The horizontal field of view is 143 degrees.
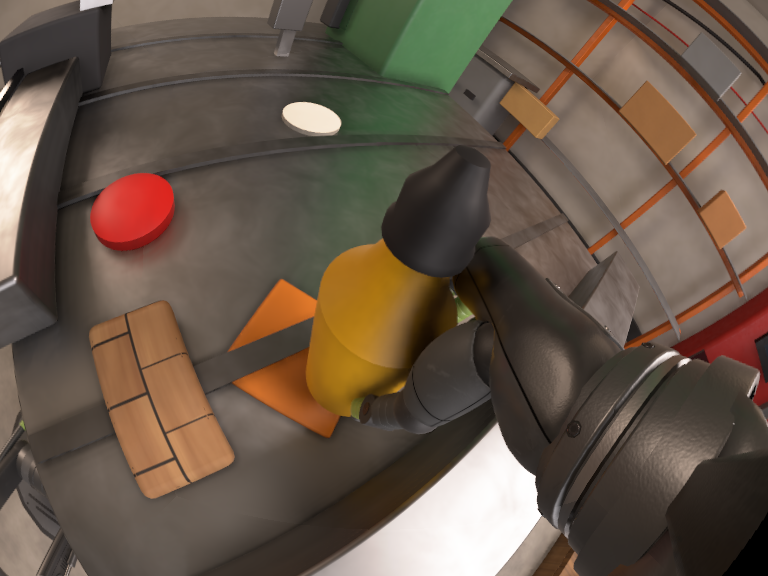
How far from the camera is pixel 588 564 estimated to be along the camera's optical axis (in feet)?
0.110

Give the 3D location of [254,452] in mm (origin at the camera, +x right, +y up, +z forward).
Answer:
(-102, -129, 203)

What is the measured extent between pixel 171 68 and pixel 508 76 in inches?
91.14

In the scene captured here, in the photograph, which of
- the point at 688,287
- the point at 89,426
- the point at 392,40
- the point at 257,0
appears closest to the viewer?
the point at 89,426

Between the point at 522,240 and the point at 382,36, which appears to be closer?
the point at 522,240

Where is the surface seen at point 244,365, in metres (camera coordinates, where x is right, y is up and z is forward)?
(-0.114, -0.063, 0.228)

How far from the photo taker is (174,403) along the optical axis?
0.171 metres

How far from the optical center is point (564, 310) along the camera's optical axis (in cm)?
8.0

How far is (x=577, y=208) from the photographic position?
2.587 metres

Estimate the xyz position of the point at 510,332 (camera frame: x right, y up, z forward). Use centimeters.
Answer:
(3.7, -1.3, 8.4)

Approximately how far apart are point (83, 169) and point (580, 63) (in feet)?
10.344

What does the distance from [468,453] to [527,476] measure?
0.063 m

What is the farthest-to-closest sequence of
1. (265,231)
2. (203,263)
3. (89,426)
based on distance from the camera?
(265,231)
(203,263)
(89,426)

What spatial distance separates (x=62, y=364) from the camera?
0.503 ft

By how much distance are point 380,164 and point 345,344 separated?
39.3 centimetres

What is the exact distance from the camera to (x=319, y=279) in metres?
0.308

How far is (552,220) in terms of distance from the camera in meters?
0.624

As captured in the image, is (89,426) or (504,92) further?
(504,92)

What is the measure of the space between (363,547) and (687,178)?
3.220 meters

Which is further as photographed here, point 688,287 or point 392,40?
point 688,287

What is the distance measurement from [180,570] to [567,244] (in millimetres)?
822

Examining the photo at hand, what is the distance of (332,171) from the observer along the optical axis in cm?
40.0

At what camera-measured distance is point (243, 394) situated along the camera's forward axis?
22.3 centimetres
